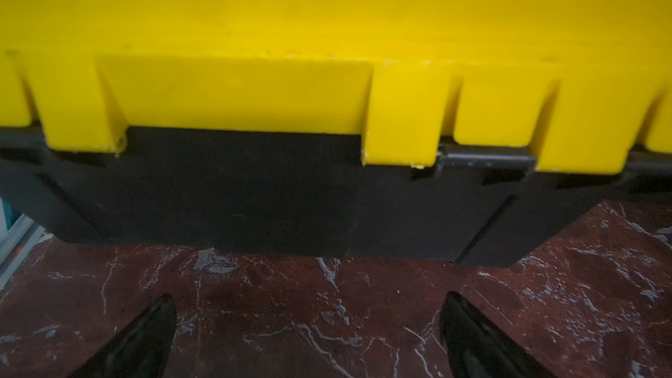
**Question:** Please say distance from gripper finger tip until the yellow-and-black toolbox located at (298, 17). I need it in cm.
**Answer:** roughly 9 centimetres

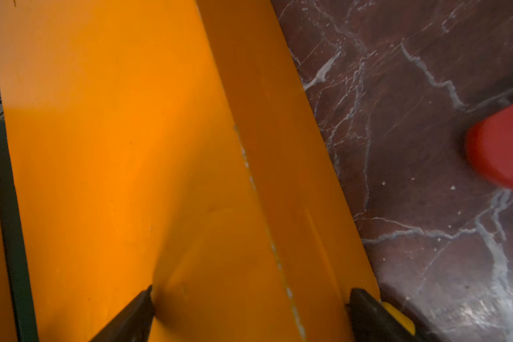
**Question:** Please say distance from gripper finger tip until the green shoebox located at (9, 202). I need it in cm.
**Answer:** roughly 32 centimetres

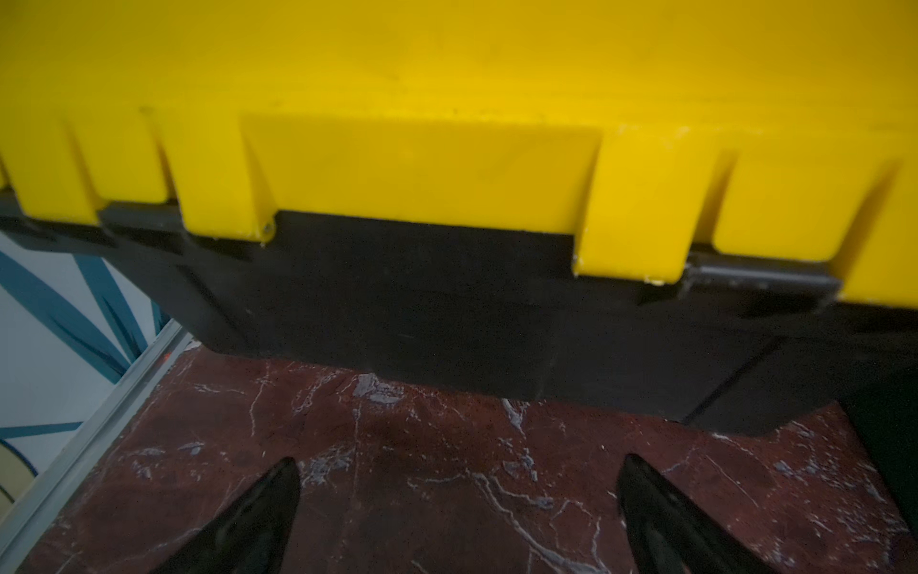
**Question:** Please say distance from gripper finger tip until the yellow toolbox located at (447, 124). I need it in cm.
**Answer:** roughly 9 centimetres

